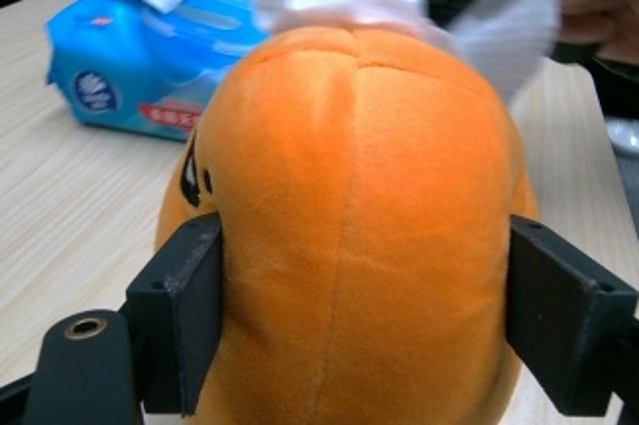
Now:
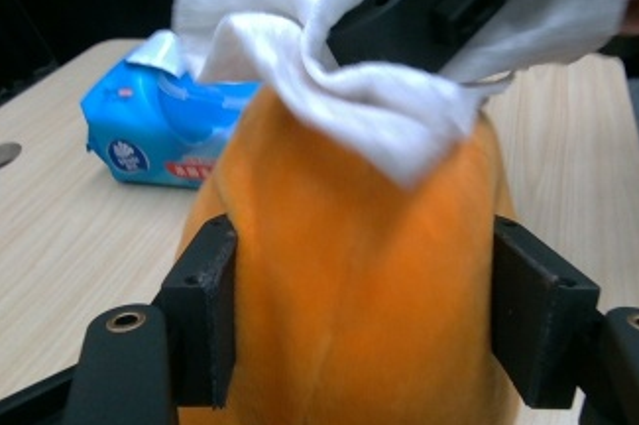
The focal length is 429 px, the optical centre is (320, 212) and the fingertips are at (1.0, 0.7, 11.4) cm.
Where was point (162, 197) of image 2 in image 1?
[130, 144]
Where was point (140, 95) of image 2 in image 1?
[119, 25]
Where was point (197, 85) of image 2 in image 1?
[186, 24]
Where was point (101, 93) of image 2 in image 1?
[72, 18]
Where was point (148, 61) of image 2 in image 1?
out of view
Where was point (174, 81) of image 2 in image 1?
[159, 16]
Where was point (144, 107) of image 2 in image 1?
[123, 38]
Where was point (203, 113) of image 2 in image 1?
[191, 53]
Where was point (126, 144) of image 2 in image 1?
[97, 78]
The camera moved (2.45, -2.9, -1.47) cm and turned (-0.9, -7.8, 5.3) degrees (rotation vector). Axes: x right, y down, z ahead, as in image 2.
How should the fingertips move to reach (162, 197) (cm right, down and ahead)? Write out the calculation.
In image 1: (130, 144)
Lens distortion: small
Without the rotation = (130, 144) rotated by (0.9, 7.8, -5.3) degrees = (190, 155)
Shift in y = 155 - 197 = -42 px
Pixels from centre = 155 - 212 = -57 px
Depth = (focal length * move down - pixels from centre * move ahead) / shift = (429 * (-2.9) - (-57) * (-1.47)) / (-42) = (-1244.1 - 83.79) / (-42) = -1327.89 / (-42) = 31.6 cm
Right of the camera = (x - centre x) * depth / focal length = (162 - 320) * 31.6 / 429 = -11.6 cm
Down from the camera = (y - centre y) * depth / focal length = (197 - 212) * 31.6 / 429 = -1.1 cm
Offset = (right, down, depth) - fingertips = (-11.6, -1.1, 31.6) - (1.0, 0.7, 11.4) = (-12.6, -1.8, 20.2) cm
Between the fingers? no
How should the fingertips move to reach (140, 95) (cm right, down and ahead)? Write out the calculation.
In image 1: (119, 25)
Lens distortion: small
Without the rotation = (119, 25) rotated by (0.9, 7.8, -5.3) degrees = (170, 43)
Shift in y = 43 - 95 = -52 px
Pixels from centre = 43 - 212 = -169 px
Depth = (focal length * move down - pixels from centre * move ahead) / shift = (429 * (-2.9) - (-169) * (-1.47)) / (-52) = (-1244.1 - 248.43) / (-52) = -1492.53 / (-52) = 28.7 cm
Right of the camera = (x - centre x) * depth / focal length = (140 - 320) * 28.7 / 429 = -12.0 cm
Down from the camera = (y - centre y) * depth / focal length = (95 - 212) * 28.7 / 429 = -7.8 cm
Offset = (right, down, depth) - fingertips = (-12.0, -7.8, 28.7) - (1.0, 0.7, 11.4) = (-13.0, -8.5, 17.3) cm
Between the fingers? no
